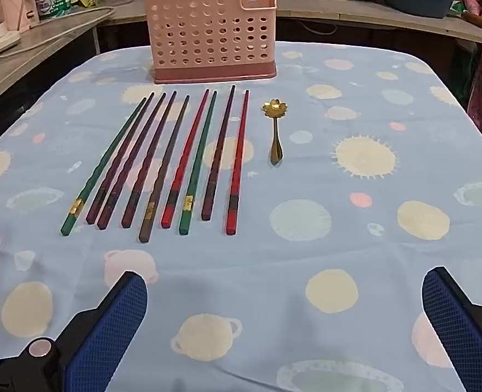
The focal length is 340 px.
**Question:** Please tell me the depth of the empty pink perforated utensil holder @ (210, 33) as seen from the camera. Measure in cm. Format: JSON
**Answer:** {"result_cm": 43.3}

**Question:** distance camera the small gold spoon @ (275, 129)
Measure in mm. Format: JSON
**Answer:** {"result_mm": 366}

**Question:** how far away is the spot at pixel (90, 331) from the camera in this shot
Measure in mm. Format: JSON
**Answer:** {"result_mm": 80}

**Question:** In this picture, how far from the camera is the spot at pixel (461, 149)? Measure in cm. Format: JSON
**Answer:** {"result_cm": 32.5}

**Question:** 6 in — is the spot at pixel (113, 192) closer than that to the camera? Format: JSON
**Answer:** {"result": false}

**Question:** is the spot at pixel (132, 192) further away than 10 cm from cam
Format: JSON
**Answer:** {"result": true}

